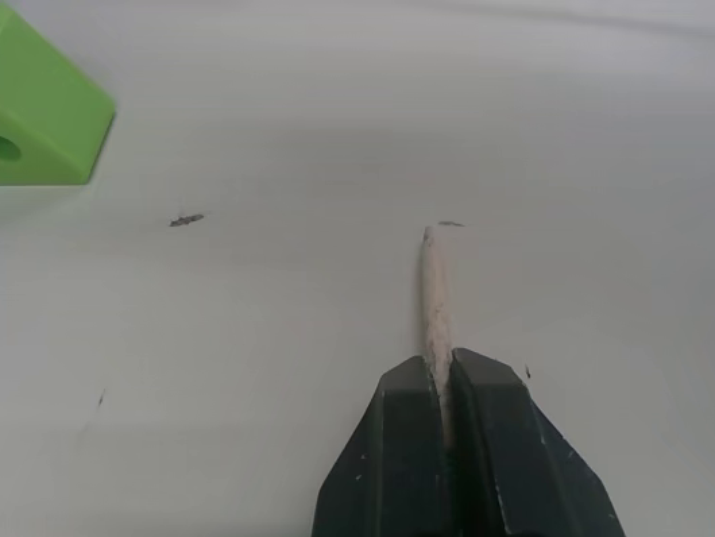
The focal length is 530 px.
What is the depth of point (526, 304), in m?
0.107
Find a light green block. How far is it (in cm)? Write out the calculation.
Position in the image: (37, 118)
Opposite edges: (37, 33), (37, 184)
Apparent size = 184 - 33 = 151 px
True size ≈ 3.4 cm
Distance = focal length · true size / apparent size = 530 · 3.4 / 151 = 11.9 cm
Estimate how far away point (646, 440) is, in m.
0.092
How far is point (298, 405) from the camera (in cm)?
9.4
